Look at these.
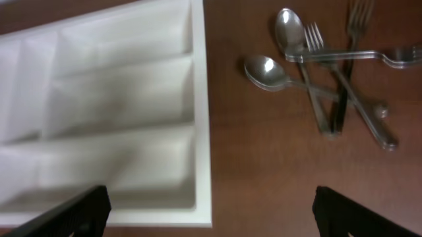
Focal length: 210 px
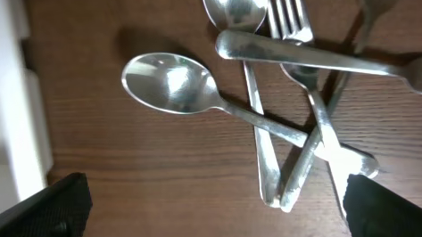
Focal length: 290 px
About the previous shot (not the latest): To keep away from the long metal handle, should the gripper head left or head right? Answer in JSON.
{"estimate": "left"}
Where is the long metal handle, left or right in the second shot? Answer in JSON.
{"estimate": "right"}
